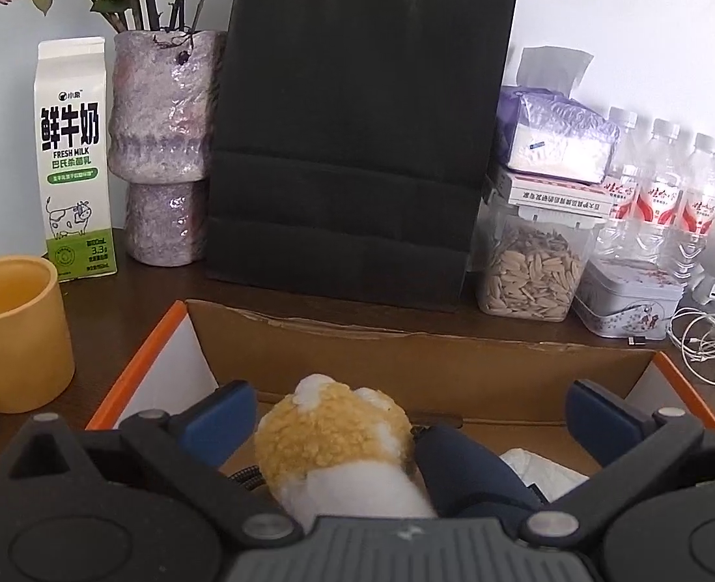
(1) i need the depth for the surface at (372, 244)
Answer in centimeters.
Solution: 45.3 centimeters
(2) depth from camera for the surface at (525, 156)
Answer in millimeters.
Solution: 382 millimeters
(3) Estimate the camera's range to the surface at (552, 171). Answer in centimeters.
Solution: 38.8 centimeters
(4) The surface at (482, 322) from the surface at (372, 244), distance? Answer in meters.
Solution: 0.130 meters
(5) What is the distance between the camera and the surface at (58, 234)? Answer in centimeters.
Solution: 40.6 centimeters
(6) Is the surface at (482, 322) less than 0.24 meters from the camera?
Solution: no
